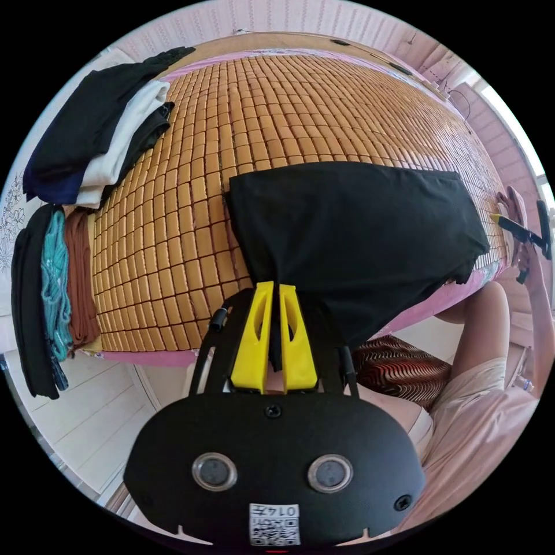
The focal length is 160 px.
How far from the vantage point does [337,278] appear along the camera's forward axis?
22.1 cm

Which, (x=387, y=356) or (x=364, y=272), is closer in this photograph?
(x=364, y=272)

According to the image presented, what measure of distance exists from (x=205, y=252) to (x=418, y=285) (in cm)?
35.6

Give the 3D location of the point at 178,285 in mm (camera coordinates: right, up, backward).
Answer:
(-159, -3, -227)

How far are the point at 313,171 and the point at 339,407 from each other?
280 millimetres

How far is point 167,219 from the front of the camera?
224mm

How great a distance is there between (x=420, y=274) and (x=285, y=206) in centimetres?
25.3

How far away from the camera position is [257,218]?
0.216 metres

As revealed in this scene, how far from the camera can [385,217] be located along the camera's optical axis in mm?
213

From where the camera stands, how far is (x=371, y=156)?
0.231 m

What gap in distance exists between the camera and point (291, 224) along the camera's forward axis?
22.0 centimetres

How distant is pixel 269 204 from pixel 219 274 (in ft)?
0.405

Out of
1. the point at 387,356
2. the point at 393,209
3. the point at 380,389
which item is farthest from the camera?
the point at 387,356

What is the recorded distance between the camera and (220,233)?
0.227 m

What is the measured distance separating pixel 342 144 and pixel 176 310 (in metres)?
0.420

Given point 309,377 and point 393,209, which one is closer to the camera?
point 309,377

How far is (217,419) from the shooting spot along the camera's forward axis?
0.042 m

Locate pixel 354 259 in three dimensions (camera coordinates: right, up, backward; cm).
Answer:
(11.0, 3.5, -22.3)

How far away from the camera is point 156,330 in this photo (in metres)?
0.229

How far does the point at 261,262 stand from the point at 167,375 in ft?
4.077

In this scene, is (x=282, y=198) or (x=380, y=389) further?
(x=380, y=389)

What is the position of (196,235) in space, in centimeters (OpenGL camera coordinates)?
(-12.8, 7.3, -22.6)

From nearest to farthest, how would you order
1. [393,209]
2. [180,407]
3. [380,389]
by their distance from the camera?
[180,407]
[393,209]
[380,389]
